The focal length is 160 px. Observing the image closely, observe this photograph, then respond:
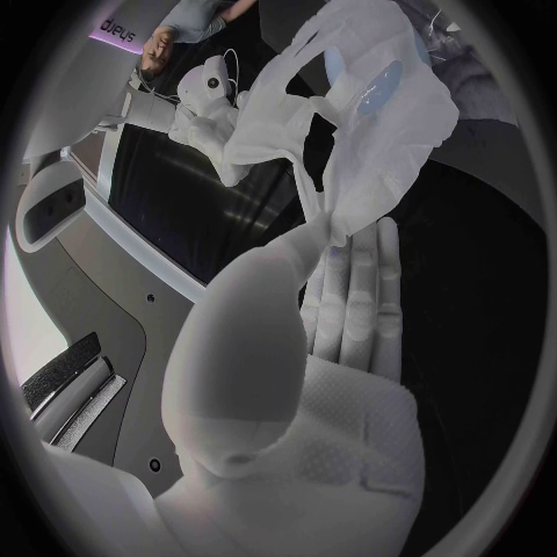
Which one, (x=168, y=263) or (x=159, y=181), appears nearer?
(x=159, y=181)

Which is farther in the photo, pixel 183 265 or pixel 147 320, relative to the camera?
pixel 183 265

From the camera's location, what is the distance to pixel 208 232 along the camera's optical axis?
4.232ft

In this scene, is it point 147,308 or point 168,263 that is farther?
point 168,263

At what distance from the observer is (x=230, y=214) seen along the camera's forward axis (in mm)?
1204

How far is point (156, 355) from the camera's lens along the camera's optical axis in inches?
36.82

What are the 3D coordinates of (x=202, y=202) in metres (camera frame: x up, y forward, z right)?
(0.504, 1.147, -0.638)

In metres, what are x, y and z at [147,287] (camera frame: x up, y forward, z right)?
(-0.055, 1.130, -1.193)

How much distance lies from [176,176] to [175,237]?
0.483 metres

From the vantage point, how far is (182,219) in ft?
4.015

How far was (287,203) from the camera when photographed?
1233 millimetres

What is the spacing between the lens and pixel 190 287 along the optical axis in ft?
4.782

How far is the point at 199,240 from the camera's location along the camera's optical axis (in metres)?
1.335

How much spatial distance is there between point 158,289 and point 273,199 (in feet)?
3.958

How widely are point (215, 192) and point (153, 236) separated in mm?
852

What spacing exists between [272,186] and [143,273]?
4.340 feet

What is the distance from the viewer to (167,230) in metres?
1.278

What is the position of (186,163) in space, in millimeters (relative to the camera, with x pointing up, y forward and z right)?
(720, 971, -729)

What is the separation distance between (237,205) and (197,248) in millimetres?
547

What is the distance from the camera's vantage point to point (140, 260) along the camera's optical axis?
118.5cm

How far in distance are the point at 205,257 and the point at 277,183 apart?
0.867 m
